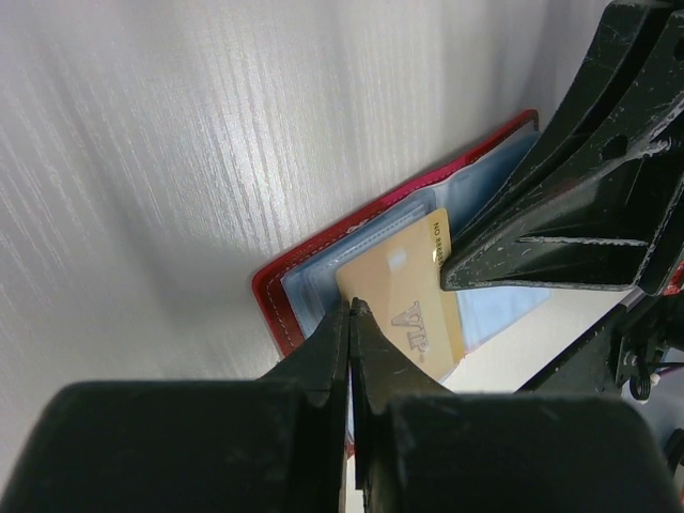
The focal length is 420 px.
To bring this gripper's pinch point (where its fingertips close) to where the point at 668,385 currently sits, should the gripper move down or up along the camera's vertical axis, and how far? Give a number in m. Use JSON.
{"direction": "down", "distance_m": 0.140}

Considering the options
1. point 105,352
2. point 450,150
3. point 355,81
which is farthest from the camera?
point 450,150

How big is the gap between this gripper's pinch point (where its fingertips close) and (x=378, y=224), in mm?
33

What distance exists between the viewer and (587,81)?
158 mm

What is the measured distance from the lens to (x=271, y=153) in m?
0.129

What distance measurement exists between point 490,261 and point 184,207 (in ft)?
0.390

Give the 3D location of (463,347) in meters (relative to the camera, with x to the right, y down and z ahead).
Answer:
(0.057, 0.044, 0.204)

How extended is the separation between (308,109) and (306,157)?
0.015 m

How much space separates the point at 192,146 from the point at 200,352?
0.064 meters

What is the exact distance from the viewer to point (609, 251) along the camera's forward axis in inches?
6.96

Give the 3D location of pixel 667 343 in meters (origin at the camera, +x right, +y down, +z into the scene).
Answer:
(0.297, 0.080, 0.383)

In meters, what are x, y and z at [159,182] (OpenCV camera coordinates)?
(-0.051, -0.020, 0.113)

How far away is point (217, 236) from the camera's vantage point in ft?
0.415

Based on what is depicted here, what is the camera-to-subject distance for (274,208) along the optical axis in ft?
0.443

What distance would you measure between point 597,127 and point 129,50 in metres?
0.154

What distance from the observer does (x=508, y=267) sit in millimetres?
176

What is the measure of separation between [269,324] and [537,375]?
22.7cm

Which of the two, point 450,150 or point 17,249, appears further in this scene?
point 450,150

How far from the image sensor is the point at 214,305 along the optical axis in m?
0.133

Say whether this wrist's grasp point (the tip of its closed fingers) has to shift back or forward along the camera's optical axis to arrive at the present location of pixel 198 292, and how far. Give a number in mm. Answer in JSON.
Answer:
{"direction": "back", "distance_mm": 21}

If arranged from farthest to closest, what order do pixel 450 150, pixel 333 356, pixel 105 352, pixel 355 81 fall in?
pixel 450 150 → pixel 355 81 → pixel 105 352 → pixel 333 356

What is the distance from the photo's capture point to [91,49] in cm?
9.6

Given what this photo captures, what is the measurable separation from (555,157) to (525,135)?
3.7 cm

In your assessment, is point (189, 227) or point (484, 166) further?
point (484, 166)

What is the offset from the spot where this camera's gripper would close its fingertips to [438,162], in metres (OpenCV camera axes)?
(0.037, -0.058, 0.023)

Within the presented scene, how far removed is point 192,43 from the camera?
10.7cm

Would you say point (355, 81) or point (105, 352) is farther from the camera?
point (355, 81)
